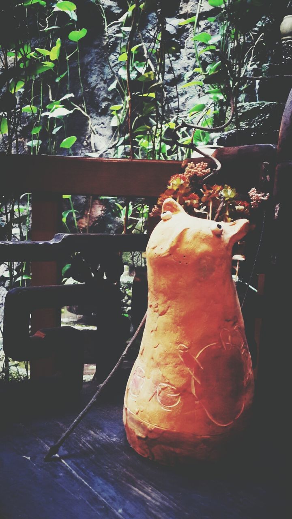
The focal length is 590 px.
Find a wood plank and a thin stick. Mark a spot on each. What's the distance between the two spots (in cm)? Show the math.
Wood plank: pixel (45, 270), depth ≈ 109.3 cm
Thin stick: pixel (94, 398), depth ≈ 86.9 cm
Difference in the image plane ≈ 21.5 cm
Depth difference = 109.3 - 86.9 = 22.4 cm
Distance = √(difference in the image plane² + depth difference²) = √(21.5² + 22.4²) = 31.0 cm
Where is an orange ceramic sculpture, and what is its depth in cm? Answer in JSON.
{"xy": [190, 344], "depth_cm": 79.1}
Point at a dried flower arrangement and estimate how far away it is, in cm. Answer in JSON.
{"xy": [208, 196], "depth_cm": 85.4}
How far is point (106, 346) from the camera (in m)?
1.034
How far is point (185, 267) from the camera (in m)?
0.785
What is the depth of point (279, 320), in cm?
89.9
